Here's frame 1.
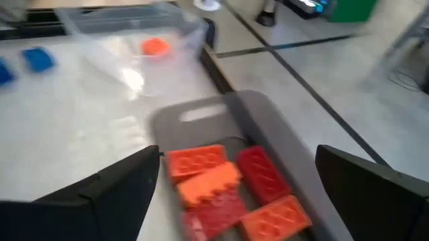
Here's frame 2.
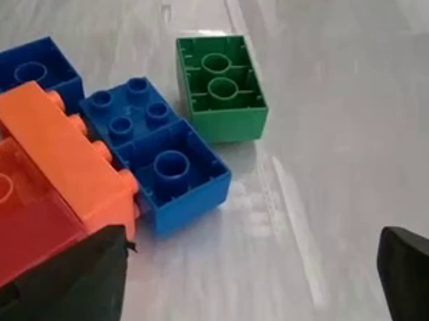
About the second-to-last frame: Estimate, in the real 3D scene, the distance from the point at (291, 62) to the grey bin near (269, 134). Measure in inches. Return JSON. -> {"result_in": 66.8}
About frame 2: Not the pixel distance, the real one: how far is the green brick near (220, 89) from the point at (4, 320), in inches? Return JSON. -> {"result_in": 6.0}
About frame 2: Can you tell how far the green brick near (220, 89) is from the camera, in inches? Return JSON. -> {"result_in": 7.9}
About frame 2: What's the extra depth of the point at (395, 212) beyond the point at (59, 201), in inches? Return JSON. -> {"result_in": 1.8}
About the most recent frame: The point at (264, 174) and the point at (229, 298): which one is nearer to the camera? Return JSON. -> {"result": "point at (229, 298)"}
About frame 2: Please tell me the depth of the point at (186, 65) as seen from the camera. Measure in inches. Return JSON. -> {"result_in": 8.1}
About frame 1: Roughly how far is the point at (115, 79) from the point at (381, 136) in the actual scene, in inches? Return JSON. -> {"result_in": 62.2}
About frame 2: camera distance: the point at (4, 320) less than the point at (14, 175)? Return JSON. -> {"result": true}
